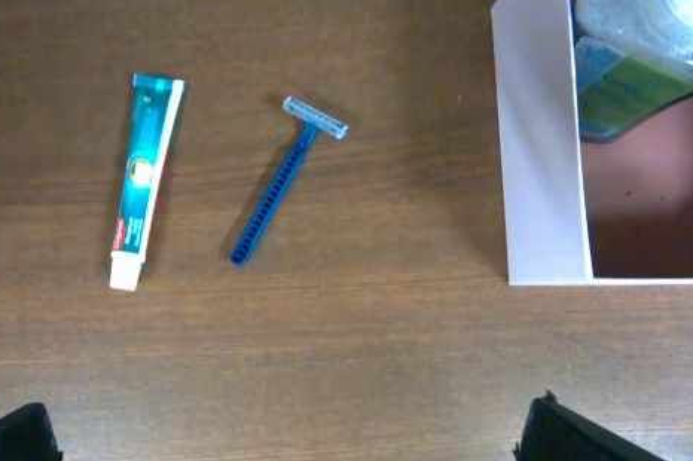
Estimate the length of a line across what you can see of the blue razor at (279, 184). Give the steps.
True span ≈ 11.3 cm
Endpoints: (238, 265), (318, 110)
Span in pixels = sqrt((318 - 238)^2 + (265 - 110)^2) = 174 px
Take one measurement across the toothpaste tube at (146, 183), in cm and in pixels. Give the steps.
True span ≈ 14.5 cm
Endpoints: (133, 291), (159, 78)
Span in pixels = sqrt((159 - 133)^2 + (291 - 78)^2) = 215 px
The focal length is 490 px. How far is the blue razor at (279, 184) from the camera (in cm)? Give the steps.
Distance = focal length * true span / span in pixels = 490 * 11.3 / 174 = 31.8 cm
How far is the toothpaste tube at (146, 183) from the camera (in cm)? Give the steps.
Distance = focal length * true span / span in pixels = 490 * 14.5 / 215 = 33.0 cm
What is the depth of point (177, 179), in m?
0.328
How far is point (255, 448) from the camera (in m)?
0.310
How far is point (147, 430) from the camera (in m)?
0.314
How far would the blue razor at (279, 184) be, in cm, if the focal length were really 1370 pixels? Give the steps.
Distance = focal length * true span / span in pixels = 1370 * 11.3 / 174 = 89.0 cm
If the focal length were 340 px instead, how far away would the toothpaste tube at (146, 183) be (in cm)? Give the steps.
Distance = focal length * true span / span in pixels = 340 * 14.5 / 215 = 22.9 cm
